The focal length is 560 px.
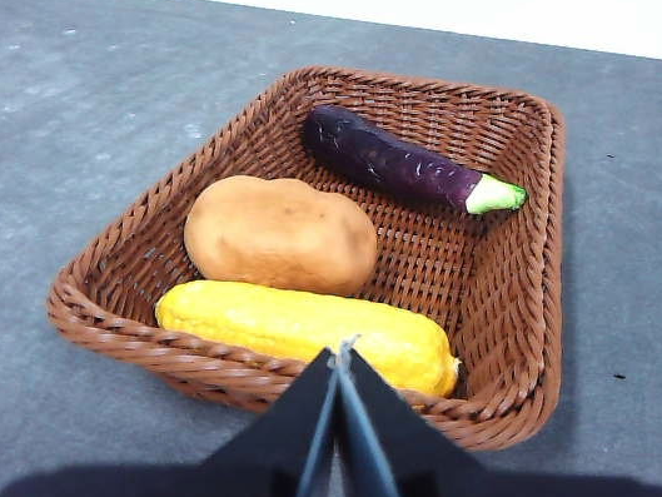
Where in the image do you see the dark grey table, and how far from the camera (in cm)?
[48, 140], 44.1 cm

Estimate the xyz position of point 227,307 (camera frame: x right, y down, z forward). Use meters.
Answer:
(-0.043, 0.024, 0.233)

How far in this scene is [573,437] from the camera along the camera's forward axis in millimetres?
242

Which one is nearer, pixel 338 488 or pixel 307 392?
pixel 307 392

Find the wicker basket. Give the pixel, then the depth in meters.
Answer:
[523, 266], 0.244 meters

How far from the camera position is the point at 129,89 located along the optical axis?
52.6cm

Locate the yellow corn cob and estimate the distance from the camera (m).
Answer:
[310,328], 0.221 m

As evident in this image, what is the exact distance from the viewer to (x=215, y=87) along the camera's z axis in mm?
539

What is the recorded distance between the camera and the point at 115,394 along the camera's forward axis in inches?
9.96

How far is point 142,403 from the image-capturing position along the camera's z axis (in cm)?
24.9

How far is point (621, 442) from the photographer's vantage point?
241mm

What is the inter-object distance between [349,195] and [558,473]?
20.8 cm

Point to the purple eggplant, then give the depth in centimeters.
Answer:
(392, 162), 33.8 centimeters

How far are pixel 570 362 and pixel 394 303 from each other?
90 millimetres

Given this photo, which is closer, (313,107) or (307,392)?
(307,392)

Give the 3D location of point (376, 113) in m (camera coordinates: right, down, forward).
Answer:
(0.033, -0.098, 0.409)

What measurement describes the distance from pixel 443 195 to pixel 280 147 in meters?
0.117

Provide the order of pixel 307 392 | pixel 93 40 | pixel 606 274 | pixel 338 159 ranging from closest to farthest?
pixel 307 392, pixel 606 274, pixel 338 159, pixel 93 40

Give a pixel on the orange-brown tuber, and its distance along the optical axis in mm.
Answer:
(279, 234), 246 mm

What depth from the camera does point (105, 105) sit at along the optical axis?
49.6 cm

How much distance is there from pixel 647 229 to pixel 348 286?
0.763 ft

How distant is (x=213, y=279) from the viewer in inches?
10.09
